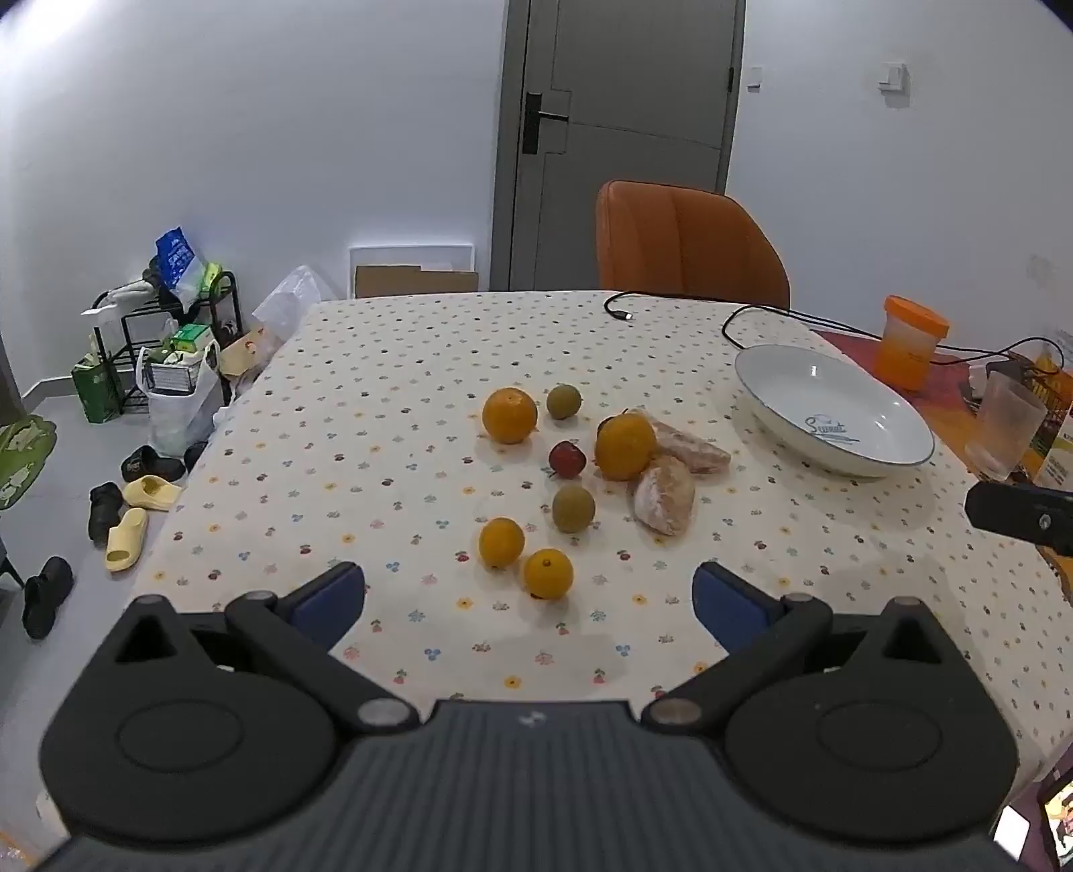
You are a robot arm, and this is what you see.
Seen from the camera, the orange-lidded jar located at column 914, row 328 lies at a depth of 49.0 cm.
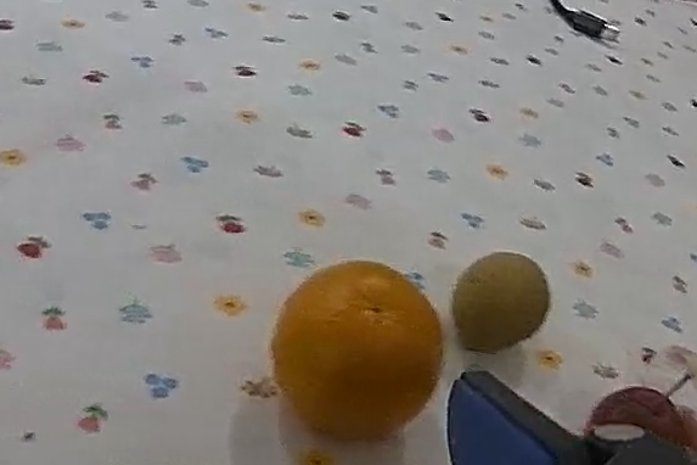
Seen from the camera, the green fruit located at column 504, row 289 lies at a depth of 22.3 cm.
